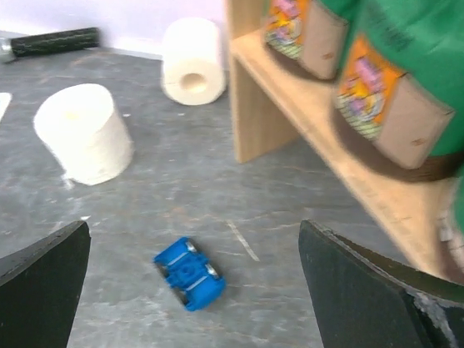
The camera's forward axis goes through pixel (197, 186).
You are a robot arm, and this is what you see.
Estimate the position of the blue toy car with respect to the gripper's fingertips: three numbers x, y, z in cm, camera axes x right, y down, z forward. -> (-0.1, 9.4, 27.1)
